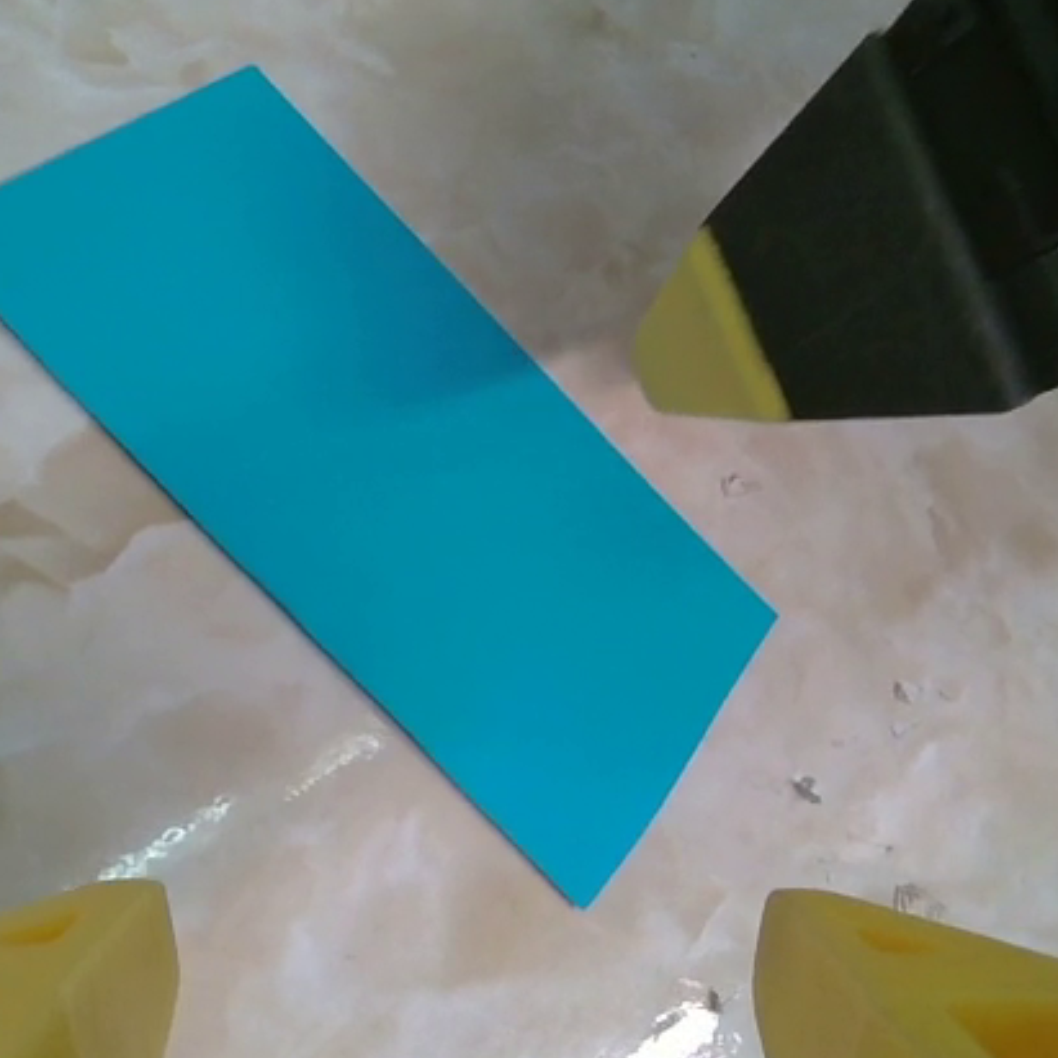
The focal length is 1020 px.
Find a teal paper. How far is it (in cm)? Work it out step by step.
Location: (209, 279)
Edge pixels: (84, 148), (678, 773)
Span in pixels = sqrt((678 - 84)^2 + (773 - 148)^2) = 862 px
True span: about 19.2 cm
Depth = focal length * true span / span in pixels = 1020 * 19.2 / 862 = 22.7 cm
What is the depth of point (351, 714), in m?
0.20
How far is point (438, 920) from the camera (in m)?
0.20
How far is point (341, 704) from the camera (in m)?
0.20
